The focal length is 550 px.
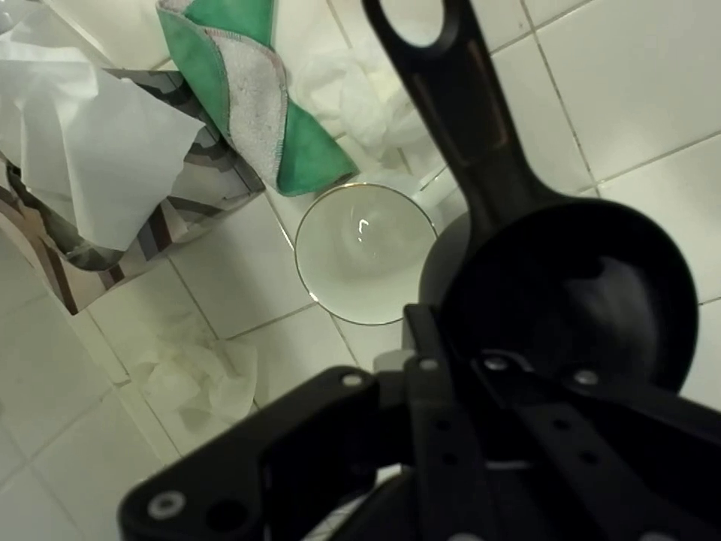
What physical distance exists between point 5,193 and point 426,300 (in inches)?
11.90

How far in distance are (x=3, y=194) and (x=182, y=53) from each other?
0.512ft

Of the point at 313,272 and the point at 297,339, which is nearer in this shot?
the point at 313,272

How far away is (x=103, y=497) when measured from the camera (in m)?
0.499

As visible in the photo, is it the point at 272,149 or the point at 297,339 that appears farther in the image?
the point at 297,339

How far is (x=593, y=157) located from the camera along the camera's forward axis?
1.279 ft

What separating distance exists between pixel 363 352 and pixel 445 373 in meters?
0.363

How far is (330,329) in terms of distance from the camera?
0.483 meters

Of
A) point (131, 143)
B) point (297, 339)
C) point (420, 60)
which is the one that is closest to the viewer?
point (420, 60)

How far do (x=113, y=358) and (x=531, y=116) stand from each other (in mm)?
442

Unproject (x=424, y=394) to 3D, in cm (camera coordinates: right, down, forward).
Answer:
(1.3, 2.5, 11.2)

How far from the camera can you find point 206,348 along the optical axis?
19.89 inches

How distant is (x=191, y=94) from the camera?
16.31 inches

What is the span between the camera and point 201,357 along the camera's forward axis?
504mm

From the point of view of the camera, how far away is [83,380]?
1.739ft

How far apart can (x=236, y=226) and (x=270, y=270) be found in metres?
0.048

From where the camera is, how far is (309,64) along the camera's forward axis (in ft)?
1.311

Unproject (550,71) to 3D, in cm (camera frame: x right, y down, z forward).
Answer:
(12.7, -13.4, 37.7)

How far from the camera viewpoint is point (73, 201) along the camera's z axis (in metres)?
0.294

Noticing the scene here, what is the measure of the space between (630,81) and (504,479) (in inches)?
13.89

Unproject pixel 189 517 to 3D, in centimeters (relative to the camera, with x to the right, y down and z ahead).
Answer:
(-2.6, 3.7, 8.2)

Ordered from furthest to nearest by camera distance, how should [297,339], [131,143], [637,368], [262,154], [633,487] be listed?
[297,339], [262,154], [131,143], [637,368], [633,487]

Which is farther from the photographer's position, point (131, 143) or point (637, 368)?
point (131, 143)
